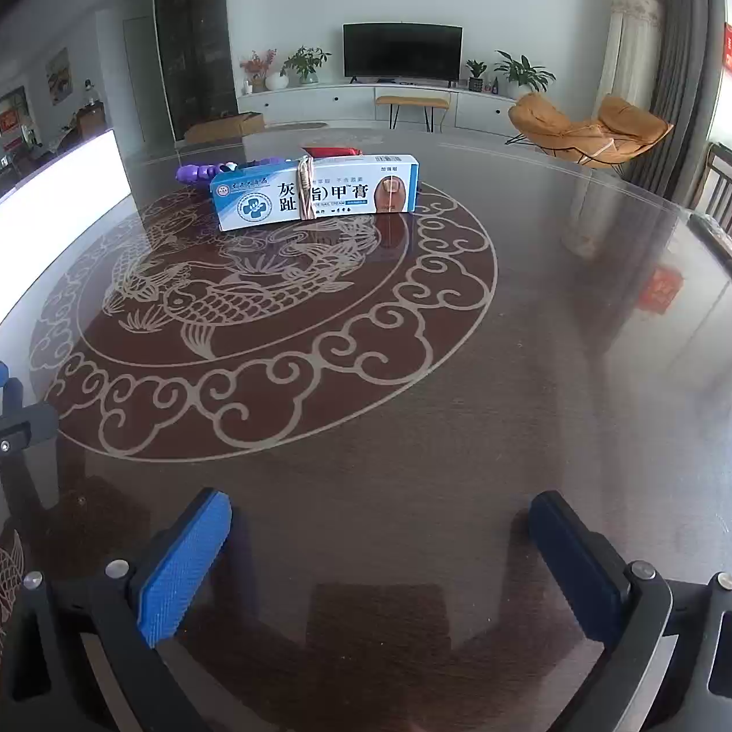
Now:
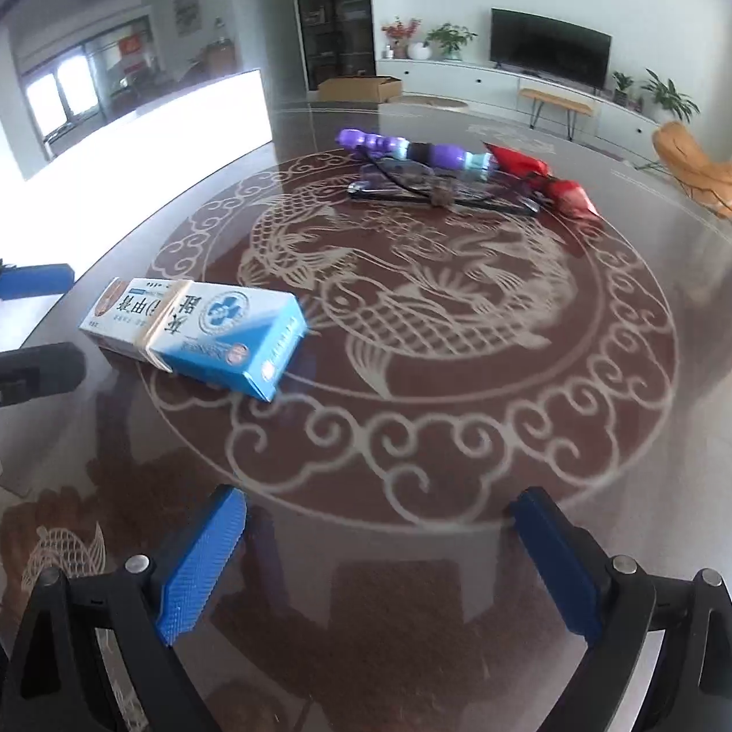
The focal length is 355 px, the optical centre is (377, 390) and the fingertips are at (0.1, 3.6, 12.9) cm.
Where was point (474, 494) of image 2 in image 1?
[289, 413]
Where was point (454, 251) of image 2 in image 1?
[270, 240]
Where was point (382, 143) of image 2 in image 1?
[213, 171]
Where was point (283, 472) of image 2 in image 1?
[139, 437]
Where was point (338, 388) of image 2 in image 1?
[175, 363]
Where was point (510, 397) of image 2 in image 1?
[316, 332]
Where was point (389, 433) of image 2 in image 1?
[214, 384]
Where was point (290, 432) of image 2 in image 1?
[142, 406]
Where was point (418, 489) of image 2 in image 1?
[240, 420]
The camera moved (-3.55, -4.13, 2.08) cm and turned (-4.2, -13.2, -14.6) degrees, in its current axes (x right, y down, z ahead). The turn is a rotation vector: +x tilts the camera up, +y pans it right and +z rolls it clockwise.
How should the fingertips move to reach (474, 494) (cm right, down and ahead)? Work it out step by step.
In image 1: (289, 413)
Lens distortion: small
With the camera's turn undone = (289, 413) rotated by (4.2, 13.2, 14.6) degrees = (372, 375)
Shift in y = 375 - 494 = -119 px
Pixels from centre = 375 - 390 = -15 px
Depth = (focal length * move down - pixels from centre * move ahead) / shift = (355 * (-4.13) - (-15) * 2.08) / (-119) = (-1466.15 - (-31.2)) / (-119) = -1434.95 / (-119) = 12.1 cm
Right of the camera ≈ 3.5 cm
Down from the camera ≈ 3.7 cm
From the fingertips = (right, down, depth) - fingertips = (3.5, 3.7, 12.1) - (0.1, 3.6, 12.9) = (3.4, 0.1, -0.8) cm
If I closed now, would that point be between the fingertips? maybe
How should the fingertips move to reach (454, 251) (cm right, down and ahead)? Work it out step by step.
In image 1: (270, 240)
Lens distortion: too large to triangulate
Depth ≈ 18.3 cm
Right of the camera ≈ 4.3 cm
Down from the camera ≈ -7.7 cm
From the fingertips = (right, down, depth) - fingertips = (4.3, -7.7, 18.3) - (0.1, 3.6, 12.9) = (4.2, -11.3, 5.4) cm
If I closed now, would that point be between the fingertips? no
